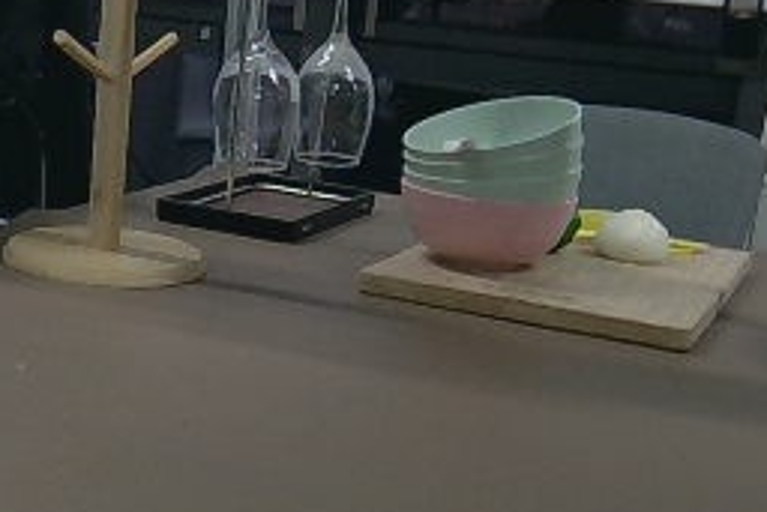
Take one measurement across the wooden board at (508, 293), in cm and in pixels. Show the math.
True size ≈ 26.5 cm
Edge pixels: (363, 290), (726, 298)
Apparent size = √((726 - 363)² + (298 - 290)²) = 363 px
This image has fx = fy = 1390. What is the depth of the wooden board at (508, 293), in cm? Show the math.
Depth = focal length · true size / apparent size = 1390 · 26.5 / 363 = 101.5 cm
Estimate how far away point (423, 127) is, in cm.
108.9
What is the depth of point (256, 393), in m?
0.77
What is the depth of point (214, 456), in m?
0.66
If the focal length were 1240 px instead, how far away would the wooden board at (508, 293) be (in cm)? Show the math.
Depth = focal length · true size / apparent size = 1240 · 26.5 / 363 = 90.5 cm
